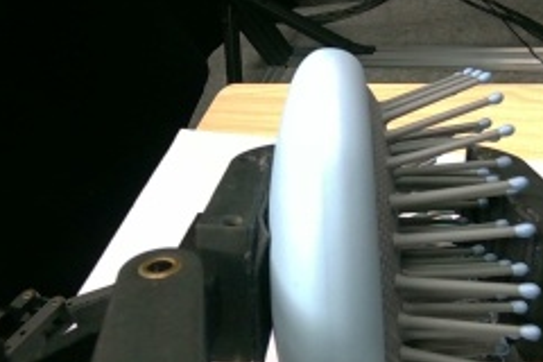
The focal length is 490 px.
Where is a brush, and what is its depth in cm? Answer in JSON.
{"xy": [401, 302], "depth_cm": 8.2}
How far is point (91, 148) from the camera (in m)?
1.276
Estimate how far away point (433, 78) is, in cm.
141.1
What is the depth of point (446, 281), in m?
0.080
